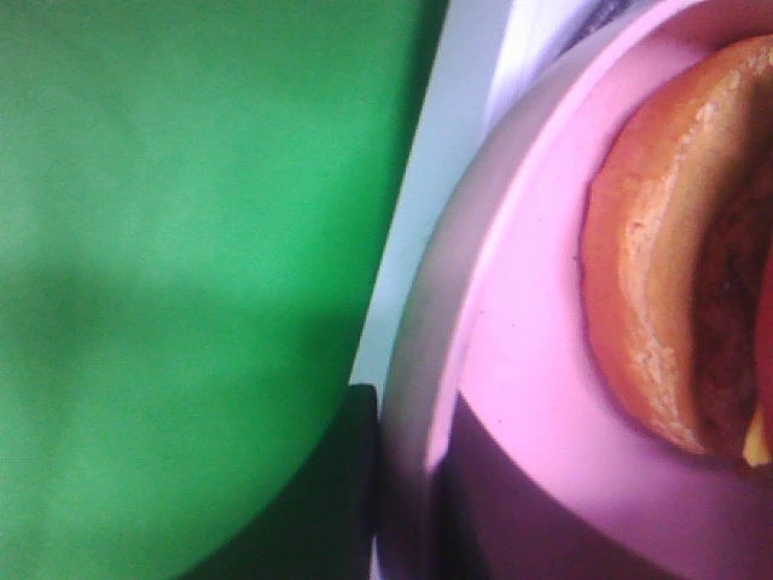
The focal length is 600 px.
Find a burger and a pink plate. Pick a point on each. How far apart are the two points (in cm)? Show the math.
Burger: at (676, 266), depth ≈ 12.9 cm
Pink plate: at (519, 338), depth ≈ 13.9 cm
Gap in the image plane ≈ 3.5 cm
Depth gap = 13.9 − 12.9 = 1.0 cm
Total distance = √(gap in the image plane² + depth gap²) = √(3.5² + 1.0²) = 3.6 cm
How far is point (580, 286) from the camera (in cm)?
14.7
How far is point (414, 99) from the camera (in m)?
0.180
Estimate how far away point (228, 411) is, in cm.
16.9
